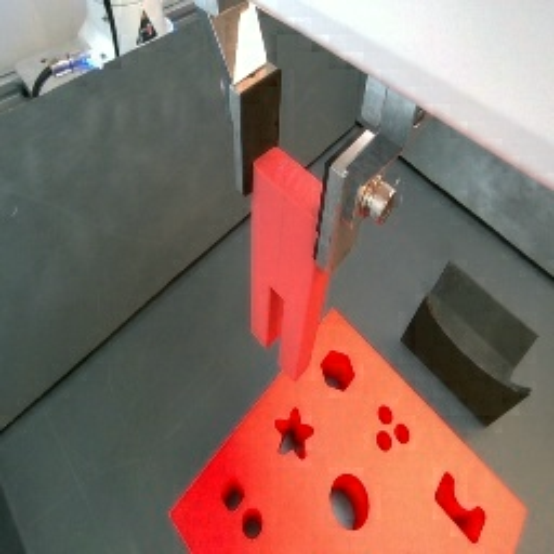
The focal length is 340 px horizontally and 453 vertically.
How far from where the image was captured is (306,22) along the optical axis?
0.269 ft

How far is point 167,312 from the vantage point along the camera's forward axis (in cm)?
43.1

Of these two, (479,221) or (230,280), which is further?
(479,221)

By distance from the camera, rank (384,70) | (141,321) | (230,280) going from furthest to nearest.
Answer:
1. (230,280)
2. (141,321)
3. (384,70)

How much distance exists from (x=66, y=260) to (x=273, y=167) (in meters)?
0.32

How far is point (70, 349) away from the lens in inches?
14.97

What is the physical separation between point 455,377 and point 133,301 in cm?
39.0

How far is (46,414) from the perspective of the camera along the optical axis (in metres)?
0.37

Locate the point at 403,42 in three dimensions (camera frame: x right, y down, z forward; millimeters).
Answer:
(27, -36, 68)

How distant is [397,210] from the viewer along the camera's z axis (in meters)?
0.54

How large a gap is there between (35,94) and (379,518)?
2.150 feet

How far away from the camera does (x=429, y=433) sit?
32.9 centimetres

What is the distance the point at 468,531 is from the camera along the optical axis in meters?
0.31

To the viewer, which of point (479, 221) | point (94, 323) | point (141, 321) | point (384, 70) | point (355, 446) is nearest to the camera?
point (384, 70)

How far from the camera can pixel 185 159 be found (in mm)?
443

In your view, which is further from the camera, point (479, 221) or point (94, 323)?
point (479, 221)

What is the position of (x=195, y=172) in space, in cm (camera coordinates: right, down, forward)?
(-10.0, -10.8, 45.3)

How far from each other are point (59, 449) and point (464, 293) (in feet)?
1.63

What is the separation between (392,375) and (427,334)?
71mm

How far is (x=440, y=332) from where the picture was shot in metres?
0.38

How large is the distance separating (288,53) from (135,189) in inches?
9.97

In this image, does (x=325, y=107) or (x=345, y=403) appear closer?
(x=345, y=403)

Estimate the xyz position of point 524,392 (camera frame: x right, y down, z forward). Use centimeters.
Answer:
(25.0, 8.4, 32.9)
